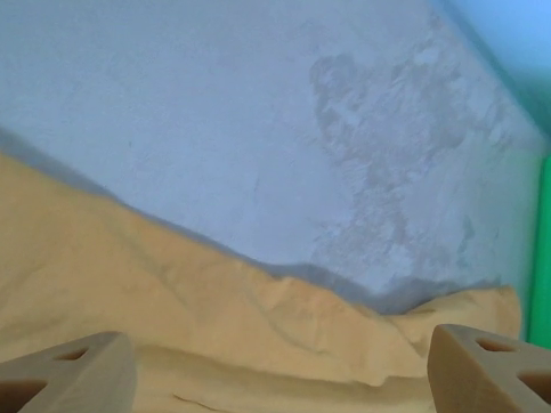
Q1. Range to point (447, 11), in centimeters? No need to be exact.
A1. 46cm

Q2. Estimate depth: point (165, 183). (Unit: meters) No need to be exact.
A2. 0.24m

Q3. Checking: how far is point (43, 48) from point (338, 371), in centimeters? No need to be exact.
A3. 27cm

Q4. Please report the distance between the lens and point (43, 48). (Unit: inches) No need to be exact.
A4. 8in

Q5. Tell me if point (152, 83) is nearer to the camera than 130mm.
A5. nope

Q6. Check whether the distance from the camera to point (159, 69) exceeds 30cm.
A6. nope

